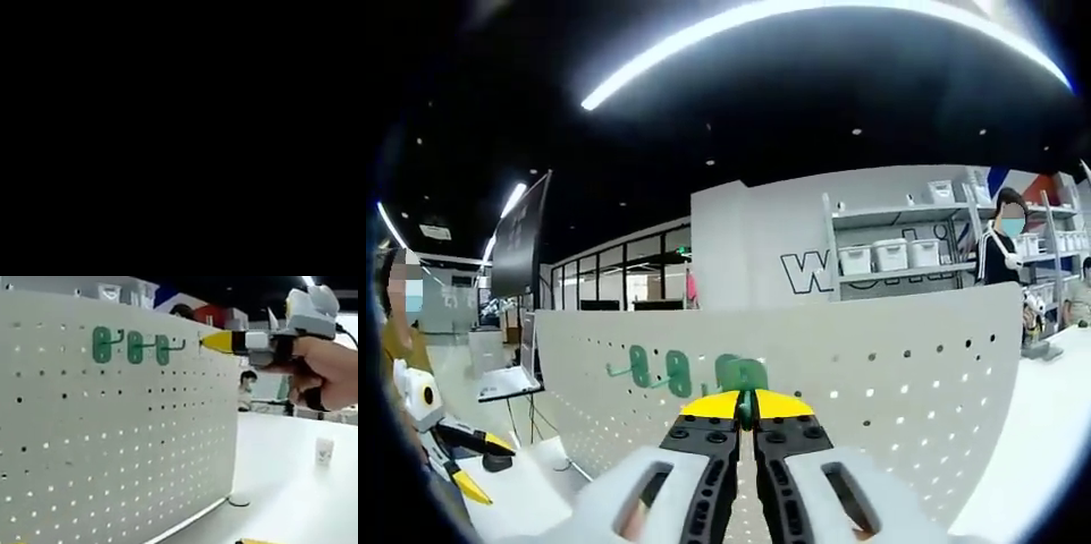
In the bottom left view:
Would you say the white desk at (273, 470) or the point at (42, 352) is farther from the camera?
white desk at (273, 470)
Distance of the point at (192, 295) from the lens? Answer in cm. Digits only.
434.3
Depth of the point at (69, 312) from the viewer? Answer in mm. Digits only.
253
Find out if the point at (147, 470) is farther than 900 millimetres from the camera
No.
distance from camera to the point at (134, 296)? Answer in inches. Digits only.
108.0
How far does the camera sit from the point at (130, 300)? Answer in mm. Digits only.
2701
